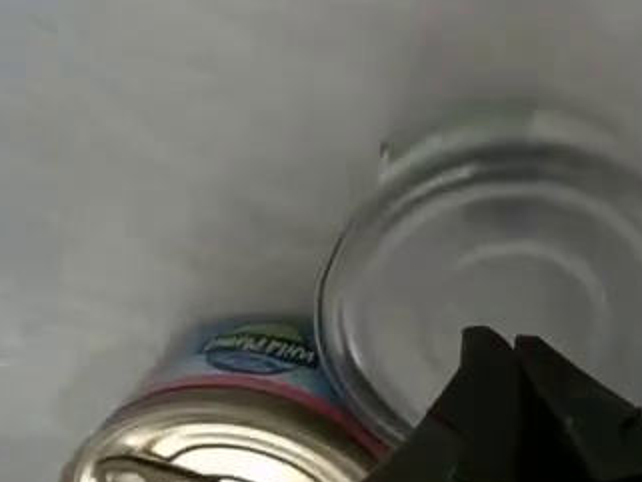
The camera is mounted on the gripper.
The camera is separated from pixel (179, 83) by 15.7 centimeters.
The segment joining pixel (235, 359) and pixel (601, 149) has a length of 9.7 centimeters.
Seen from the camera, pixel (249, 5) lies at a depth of 14.6 centimeters.
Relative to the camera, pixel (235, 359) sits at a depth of 15.7 centimeters.
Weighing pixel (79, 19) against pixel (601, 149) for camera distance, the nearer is pixel (601, 149).
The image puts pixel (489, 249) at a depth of 14.1 centimeters.
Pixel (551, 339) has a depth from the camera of 14.5 centimeters.
